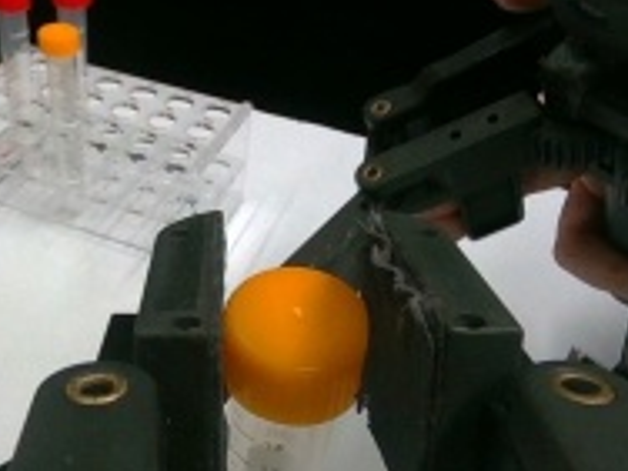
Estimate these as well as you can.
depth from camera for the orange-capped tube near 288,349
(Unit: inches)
about 3.8 inches
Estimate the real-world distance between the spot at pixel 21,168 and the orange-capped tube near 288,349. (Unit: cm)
about 40.4 centimeters
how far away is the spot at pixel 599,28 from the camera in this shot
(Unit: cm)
about 18.4 centimeters
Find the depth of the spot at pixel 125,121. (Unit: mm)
about 409 millimeters
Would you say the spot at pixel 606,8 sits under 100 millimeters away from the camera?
no
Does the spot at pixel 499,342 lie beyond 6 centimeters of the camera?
yes
